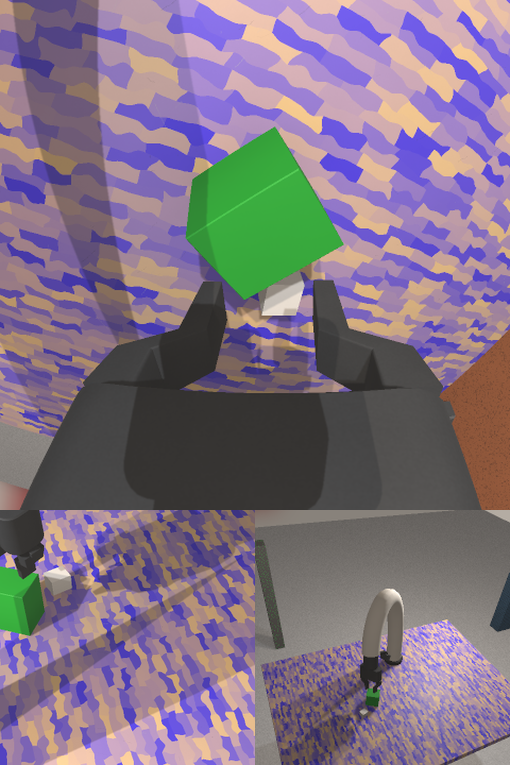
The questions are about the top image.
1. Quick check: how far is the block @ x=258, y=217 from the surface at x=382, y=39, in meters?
Roughly 0.116 meters
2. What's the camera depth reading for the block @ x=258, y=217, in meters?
Roughly 0.138 meters
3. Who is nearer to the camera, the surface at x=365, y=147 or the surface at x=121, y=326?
The surface at x=365, y=147
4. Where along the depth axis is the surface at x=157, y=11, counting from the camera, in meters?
Roughly 0.133 meters
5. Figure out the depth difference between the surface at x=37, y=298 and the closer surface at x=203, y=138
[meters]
Roughly 0.050 meters
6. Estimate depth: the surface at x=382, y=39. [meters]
Roughly 0.149 meters
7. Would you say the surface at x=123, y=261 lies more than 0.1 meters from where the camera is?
Yes
